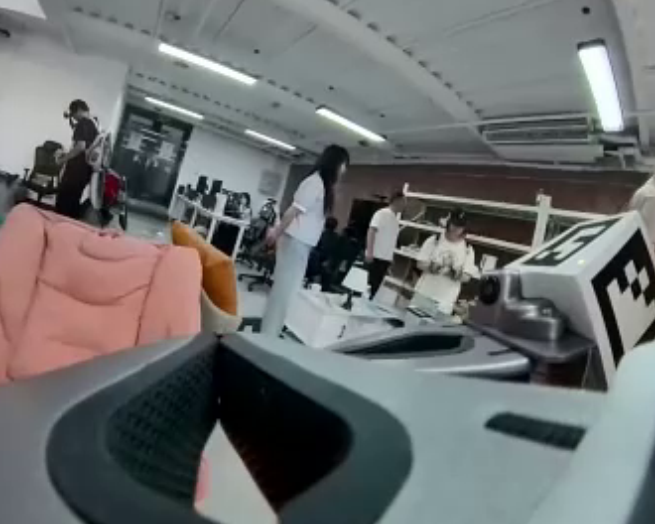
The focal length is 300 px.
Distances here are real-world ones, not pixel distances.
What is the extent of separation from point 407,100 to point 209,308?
3.699m

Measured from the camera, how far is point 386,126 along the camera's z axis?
4597 millimetres

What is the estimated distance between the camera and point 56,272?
0.643 meters

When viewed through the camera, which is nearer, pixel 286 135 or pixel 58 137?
pixel 58 137

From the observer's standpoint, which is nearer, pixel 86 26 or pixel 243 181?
pixel 86 26

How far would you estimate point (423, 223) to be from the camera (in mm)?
4697

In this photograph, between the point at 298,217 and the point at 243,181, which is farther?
the point at 243,181

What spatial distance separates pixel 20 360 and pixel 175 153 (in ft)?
15.236

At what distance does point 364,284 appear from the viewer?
278.2 cm

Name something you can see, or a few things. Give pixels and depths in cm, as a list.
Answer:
- pink chair [44, 300]: 61.3 cm

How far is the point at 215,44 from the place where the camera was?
9.457 ft

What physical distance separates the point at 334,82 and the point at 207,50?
1.761 meters

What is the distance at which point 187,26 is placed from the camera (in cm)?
247.4

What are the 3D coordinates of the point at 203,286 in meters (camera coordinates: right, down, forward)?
(-0.470, 0.111, 1.112)

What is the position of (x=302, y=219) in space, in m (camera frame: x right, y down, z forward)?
(-0.178, -0.318, 2.279)

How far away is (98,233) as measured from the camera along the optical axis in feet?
2.447

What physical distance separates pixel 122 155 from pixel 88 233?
4.351 m

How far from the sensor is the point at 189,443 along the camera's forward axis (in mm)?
87
